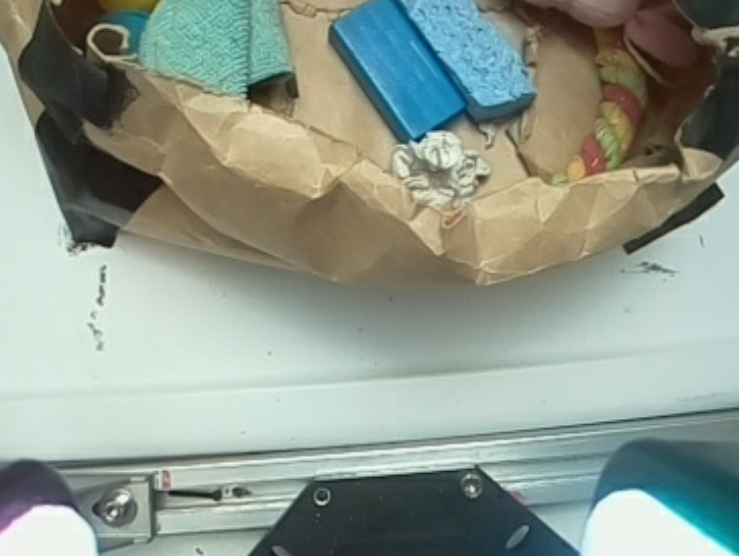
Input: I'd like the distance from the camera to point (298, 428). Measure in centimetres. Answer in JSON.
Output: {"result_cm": 28.8}
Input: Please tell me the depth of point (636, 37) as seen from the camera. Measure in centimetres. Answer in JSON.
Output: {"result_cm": 27.0}
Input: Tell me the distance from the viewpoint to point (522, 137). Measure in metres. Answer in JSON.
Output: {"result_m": 0.294}
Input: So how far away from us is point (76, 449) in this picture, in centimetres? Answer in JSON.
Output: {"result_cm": 28.2}
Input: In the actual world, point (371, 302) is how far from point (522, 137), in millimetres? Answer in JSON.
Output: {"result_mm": 97}
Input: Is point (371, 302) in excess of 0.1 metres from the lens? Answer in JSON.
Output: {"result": true}
